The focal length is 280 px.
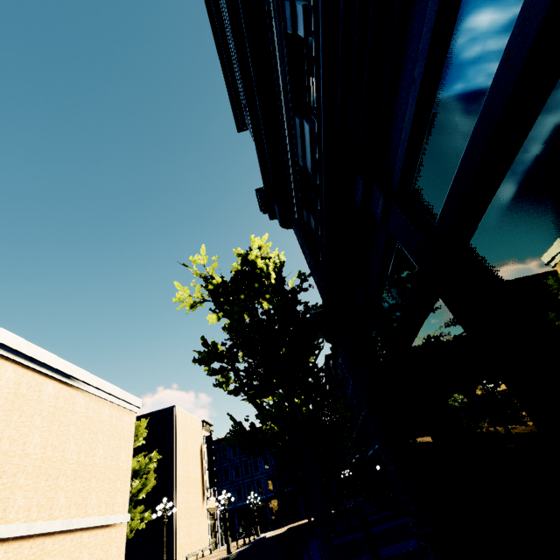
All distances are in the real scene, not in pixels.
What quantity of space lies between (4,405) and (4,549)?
17.0 ft

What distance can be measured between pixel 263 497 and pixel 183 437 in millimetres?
24886

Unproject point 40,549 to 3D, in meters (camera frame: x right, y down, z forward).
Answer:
(-10.04, 11.32, 11.74)

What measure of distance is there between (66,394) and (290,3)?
1924cm

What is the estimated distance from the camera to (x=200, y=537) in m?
25.6

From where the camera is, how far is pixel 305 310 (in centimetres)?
920

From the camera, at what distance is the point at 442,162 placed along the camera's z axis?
1.71 m

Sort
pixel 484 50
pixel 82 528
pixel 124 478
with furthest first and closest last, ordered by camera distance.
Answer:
pixel 124 478
pixel 82 528
pixel 484 50

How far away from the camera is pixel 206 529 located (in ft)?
88.8

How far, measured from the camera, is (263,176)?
7.12 meters

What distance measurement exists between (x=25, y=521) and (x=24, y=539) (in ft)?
1.92

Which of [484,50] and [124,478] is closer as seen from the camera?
[484,50]

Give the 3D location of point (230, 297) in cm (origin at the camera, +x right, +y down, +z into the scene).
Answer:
(-177, 61, 1002)

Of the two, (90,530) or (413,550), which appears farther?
(90,530)

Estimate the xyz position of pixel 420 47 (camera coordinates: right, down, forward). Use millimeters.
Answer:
(758, -1253, 1511)

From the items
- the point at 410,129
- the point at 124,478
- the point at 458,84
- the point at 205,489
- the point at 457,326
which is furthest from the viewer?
the point at 205,489

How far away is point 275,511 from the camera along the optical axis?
4234 cm

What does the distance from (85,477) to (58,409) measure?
13.1ft

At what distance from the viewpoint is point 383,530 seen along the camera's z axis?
419 inches

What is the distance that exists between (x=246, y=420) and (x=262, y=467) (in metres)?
45.9

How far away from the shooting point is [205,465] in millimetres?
30891

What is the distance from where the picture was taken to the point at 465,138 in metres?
1.49

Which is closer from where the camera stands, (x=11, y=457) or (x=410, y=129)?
(x=410, y=129)
